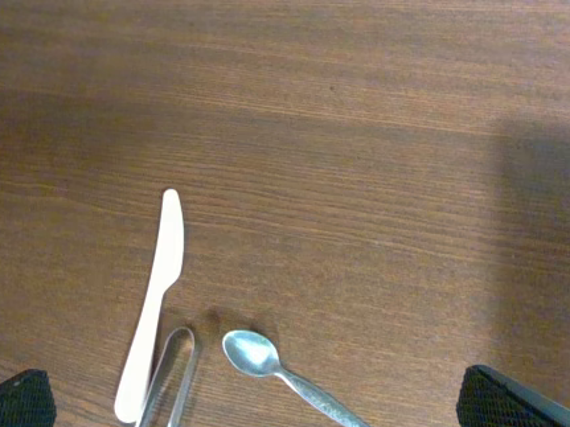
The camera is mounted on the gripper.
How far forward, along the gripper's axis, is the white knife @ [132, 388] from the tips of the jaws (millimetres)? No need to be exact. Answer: ~162 millimeters
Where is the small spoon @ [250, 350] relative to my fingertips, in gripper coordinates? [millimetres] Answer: left 6 millimeters, down 135 millimeters and forward 170 millimeters
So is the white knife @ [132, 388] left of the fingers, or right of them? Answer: left
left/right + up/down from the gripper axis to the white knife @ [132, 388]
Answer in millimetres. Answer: left 92 millimeters and down 163 millimeters
